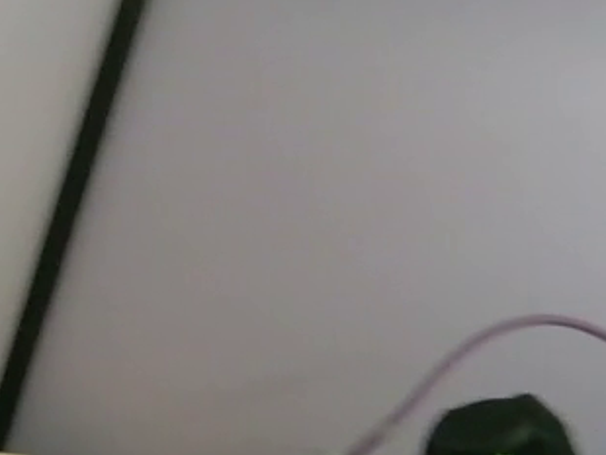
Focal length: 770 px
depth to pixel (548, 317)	82 centimetres
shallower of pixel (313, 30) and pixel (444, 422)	pixel (444, 422)
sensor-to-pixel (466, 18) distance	86 centimetres
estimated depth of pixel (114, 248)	100 centimetres
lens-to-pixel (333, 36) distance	91 centimetres
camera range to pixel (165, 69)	98 centimetres
